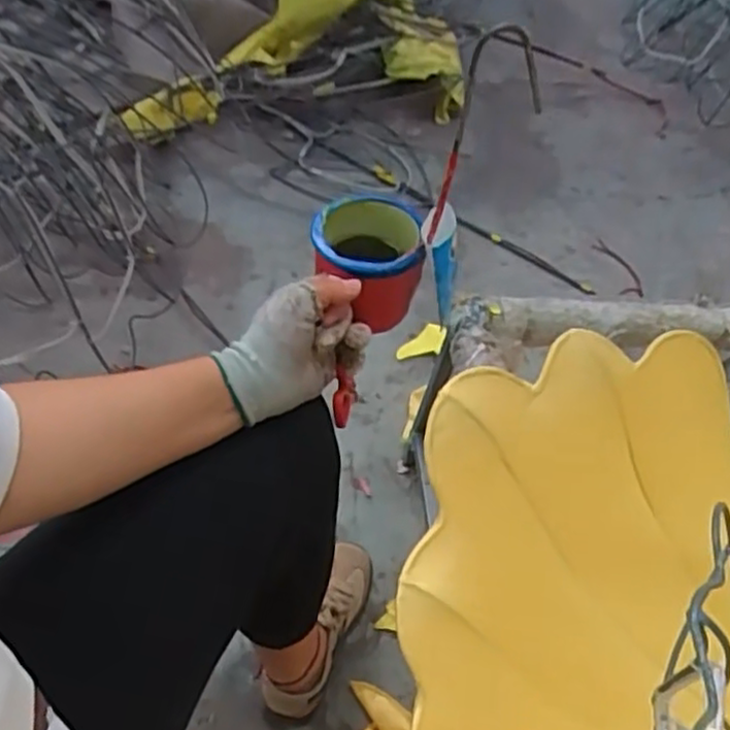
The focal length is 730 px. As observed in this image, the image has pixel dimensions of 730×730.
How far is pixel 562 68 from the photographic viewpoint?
61.94 inches

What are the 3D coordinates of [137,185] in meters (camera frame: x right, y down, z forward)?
(-0.376, -0.293, 1.236)

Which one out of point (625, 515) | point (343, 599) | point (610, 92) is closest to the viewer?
point (625, 515)

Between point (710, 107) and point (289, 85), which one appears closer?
point (289, 85)

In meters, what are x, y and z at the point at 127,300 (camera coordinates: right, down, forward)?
(-0.385, -0.102, 1.190)

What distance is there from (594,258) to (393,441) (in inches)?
21.38

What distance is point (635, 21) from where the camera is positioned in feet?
4.921

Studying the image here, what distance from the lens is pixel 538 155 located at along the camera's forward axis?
1.509 m

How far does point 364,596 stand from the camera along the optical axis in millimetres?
904

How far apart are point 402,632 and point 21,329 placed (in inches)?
37.06

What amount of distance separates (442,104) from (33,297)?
2.680 feet

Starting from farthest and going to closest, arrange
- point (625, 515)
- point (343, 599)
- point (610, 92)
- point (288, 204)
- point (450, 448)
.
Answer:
point (610, 92) → point (288, 204) → point (343, 599) → point (625, 515) → point (450, 448)

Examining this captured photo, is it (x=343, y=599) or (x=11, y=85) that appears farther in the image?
(x=11, y=85)

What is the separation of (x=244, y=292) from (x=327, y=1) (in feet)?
1.781

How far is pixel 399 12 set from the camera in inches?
55.63

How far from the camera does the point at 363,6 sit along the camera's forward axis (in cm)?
139.0

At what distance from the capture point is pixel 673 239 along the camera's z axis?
52.85 inches

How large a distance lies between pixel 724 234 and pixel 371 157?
71.8cm

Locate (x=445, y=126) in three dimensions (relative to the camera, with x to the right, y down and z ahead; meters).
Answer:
(0.153, -0.451, 1.460)

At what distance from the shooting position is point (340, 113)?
1.420 metres

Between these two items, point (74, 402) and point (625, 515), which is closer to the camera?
point (74, 402)

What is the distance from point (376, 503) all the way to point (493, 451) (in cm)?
61.8

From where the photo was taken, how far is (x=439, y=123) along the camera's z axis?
1.479m
